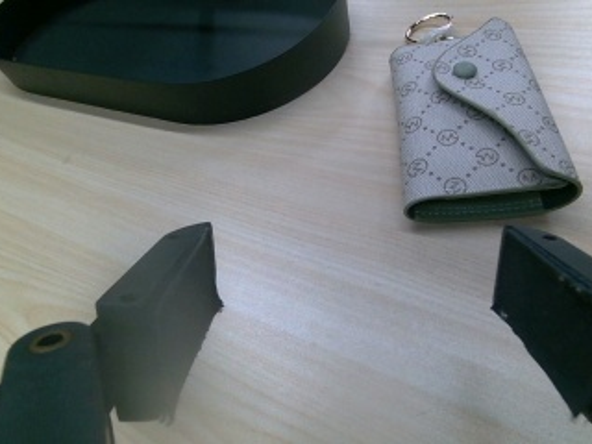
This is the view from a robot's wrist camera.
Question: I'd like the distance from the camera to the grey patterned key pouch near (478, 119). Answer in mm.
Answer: 162 mm.

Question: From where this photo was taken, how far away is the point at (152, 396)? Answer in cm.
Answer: 7.0 cm.

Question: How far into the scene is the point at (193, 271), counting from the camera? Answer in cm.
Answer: 8.5 cm.

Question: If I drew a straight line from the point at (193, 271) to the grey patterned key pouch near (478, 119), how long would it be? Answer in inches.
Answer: 5.3 in.

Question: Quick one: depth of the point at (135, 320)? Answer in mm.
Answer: 66 mm.

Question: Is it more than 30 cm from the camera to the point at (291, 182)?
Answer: Nope.

